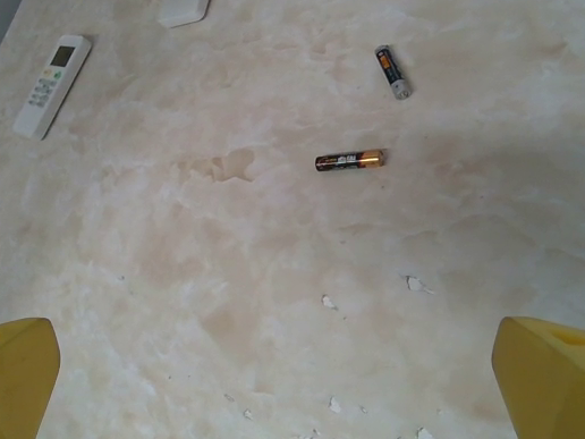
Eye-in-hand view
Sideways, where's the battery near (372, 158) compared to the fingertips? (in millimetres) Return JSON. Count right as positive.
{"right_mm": 60}
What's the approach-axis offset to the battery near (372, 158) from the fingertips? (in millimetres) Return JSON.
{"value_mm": 179}
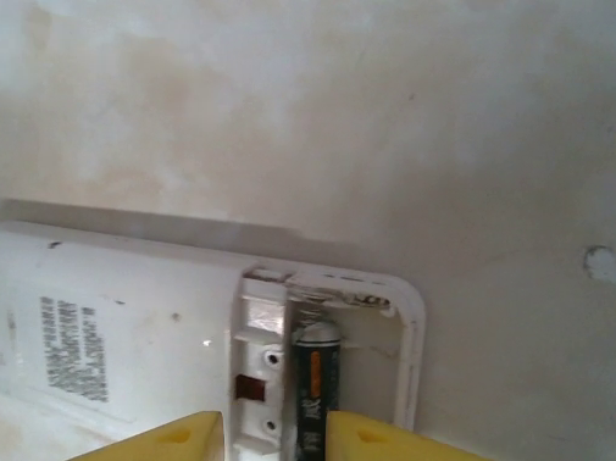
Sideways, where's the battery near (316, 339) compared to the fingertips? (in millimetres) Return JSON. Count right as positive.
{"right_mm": 9}
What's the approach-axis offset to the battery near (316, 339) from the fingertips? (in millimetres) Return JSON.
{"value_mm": 13}
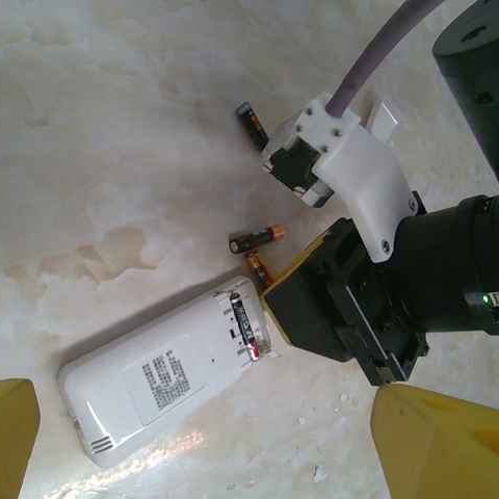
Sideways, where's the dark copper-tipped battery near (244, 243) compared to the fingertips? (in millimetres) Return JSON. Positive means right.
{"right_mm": 25}
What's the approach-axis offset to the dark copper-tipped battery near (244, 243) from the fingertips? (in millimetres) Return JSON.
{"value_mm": 170}
